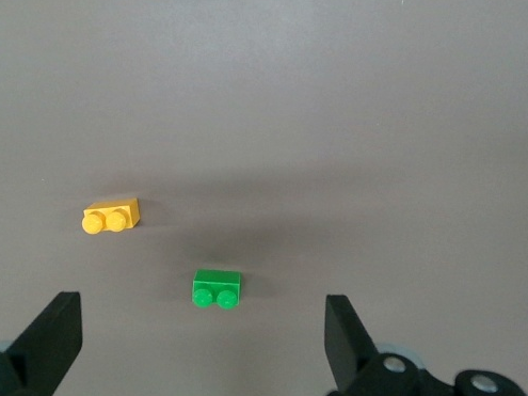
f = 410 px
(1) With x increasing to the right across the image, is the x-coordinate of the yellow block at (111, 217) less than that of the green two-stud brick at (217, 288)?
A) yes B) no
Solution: A) yes
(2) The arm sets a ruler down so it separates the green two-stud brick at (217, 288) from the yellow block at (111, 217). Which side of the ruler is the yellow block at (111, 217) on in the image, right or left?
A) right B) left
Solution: B) left
